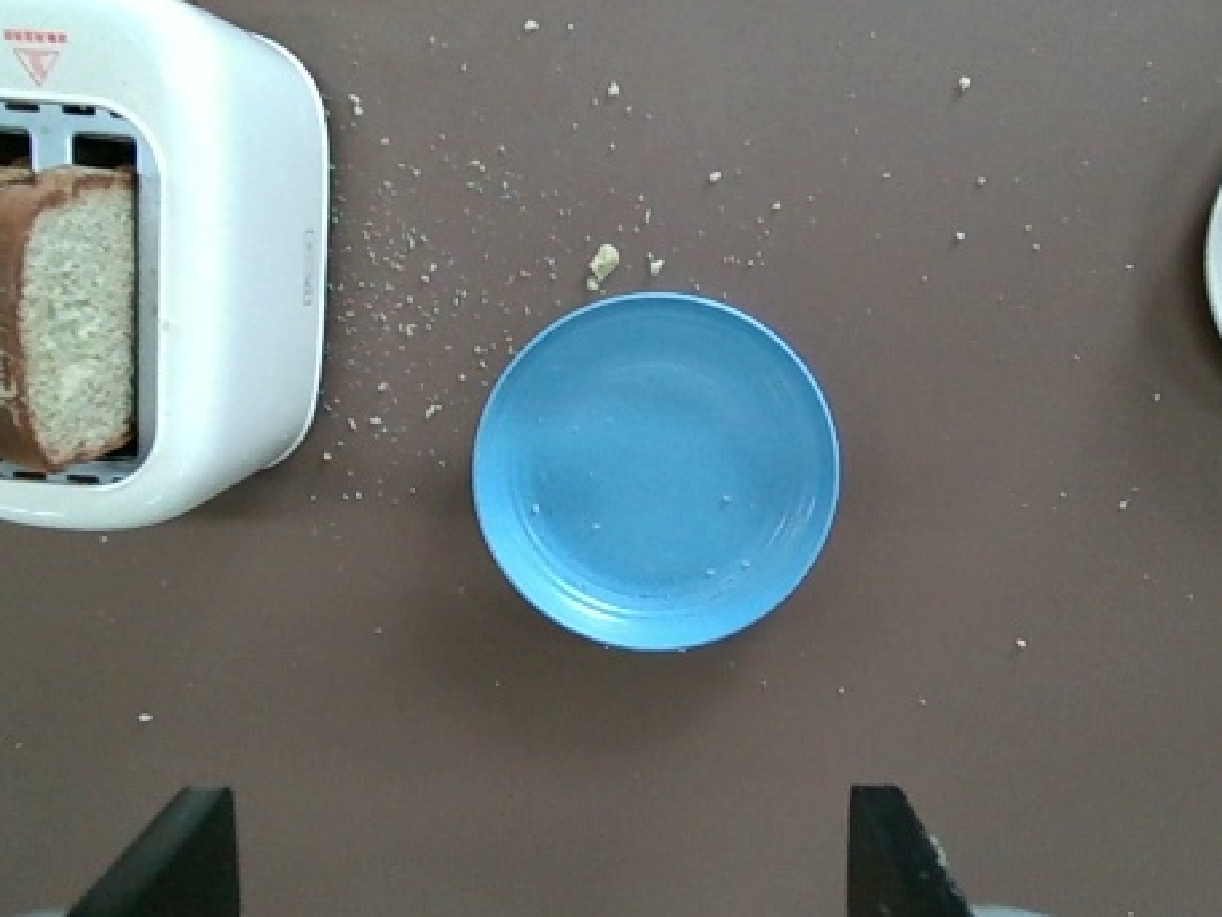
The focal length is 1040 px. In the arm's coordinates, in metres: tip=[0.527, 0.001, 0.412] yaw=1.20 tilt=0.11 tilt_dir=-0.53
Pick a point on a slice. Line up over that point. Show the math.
Slice: pixel (52, 282)
Going straight down, the gripper lands at: (606, 382)
Error right in the image ≈ -0.184 m
Error up in the image ≈ 0.073 m
Image right, in the arm's axes = (cos(yaw), sin(yaw)) = (cos(1.20), sin(1.20)) = (0.362, 0.932)
Image up, in the arm's axes = (-sin(yaw), cos(yaw)) = (-0.932, 0.362)
Move = error right * image right + error up * image up = -0.184 * (0.362, 0.932) + 0.073 * (-0.932, 0.362) = (-0.135, -0.145) m
New position = tip + move = (0.527, 0.001) + (-0.135, -0.145) = (0.392, -0.144) m
Distance to move = sqrt((-0.135)^2 + (-0.145)^2) = 0.198 m
Lined up to begin with (within 0.02 m)? 0.198 >= 0.02, so no
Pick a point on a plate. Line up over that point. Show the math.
Plate: pixel (660, 451)
Going straight down, the gripper lands at: (606, 382)
Error right in the image ≈ 0.030 m
Error up in the image ≈ -0.040 m
Image right, in the arm's axes = (cos(yaw), sin(yaw)) = (cos(1.20), sin(1.20)) = (0.362, 0.932)
Image up, in the arm's axes = (-sin(yaw), cos(yaw)) = (-0.932, 0.362)
Move = error right * image right + error up * image up = 0.030 * (0.362, 0.932) + (-0.040) * (-0.932, 0.362) = (0.048, 0.013) m
New position = tip + move = (0.527, 0.001) + (0.048, 0.013) = (0.575, 0.014) m
Distance to move = sqrt(0.048^2 + 0.013^2) = 0.050 m
Lined up to begin with (within 0.02 m)? 0.050 >= 0.02, so no
